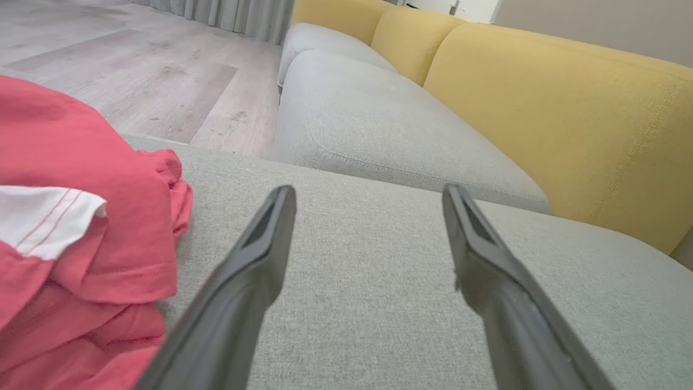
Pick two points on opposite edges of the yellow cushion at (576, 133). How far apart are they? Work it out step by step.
Real size ≈ 40.4 cm
Edge pixels: (551, 206), (606, 48)
Apparent size = sqrt((606 - 551)^2 + (206 - 48)^2) = 167 px
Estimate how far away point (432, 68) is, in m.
1.691
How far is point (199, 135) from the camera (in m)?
1.274
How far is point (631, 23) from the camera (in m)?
1.119
